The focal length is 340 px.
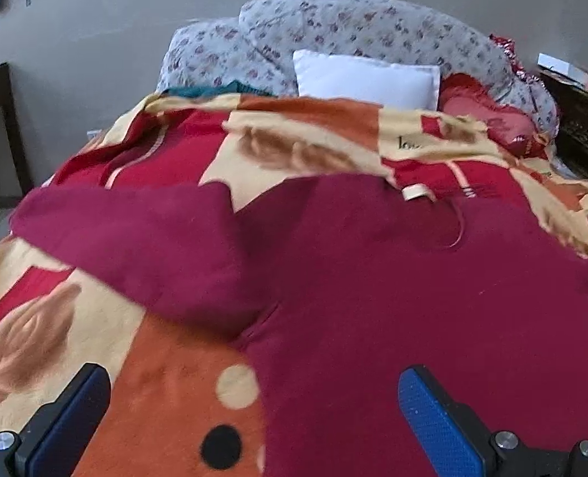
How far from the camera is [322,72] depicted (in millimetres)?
829

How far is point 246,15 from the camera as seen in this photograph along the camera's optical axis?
0.855m

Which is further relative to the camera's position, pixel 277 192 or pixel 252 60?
pixel 252 60

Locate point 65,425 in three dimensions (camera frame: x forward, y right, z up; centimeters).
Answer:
(6.4, -5.8, -4.8)

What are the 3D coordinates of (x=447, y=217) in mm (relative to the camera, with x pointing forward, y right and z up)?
(363, 176, 27)

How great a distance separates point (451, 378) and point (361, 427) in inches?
3.40

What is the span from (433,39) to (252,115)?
2.343ft

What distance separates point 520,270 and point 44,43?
5.723ft

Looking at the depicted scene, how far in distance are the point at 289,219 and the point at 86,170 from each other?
301 mm

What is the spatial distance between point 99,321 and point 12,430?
11.7 centimetres

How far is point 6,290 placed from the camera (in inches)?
10.27

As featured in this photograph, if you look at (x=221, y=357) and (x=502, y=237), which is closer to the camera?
(x=221, y=357)

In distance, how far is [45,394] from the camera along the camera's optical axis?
0.588 ft

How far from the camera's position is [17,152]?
50.58 inches

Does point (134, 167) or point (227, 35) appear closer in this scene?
point (134, 167)

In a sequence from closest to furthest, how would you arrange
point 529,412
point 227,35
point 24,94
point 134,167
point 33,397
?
point 33,397, point 529,412, point 134,167, point 227,35, point 24,94

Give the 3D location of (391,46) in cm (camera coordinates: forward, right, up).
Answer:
(85.4, 29.4, 55.7)

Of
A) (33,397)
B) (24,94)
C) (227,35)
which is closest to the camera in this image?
(33,397)

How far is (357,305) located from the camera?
28.0 cm

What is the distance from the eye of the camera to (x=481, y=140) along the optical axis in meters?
0.584

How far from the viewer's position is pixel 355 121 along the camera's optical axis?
1.889 ft

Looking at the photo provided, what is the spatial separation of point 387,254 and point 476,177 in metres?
0.290

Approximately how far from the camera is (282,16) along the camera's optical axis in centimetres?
83.6
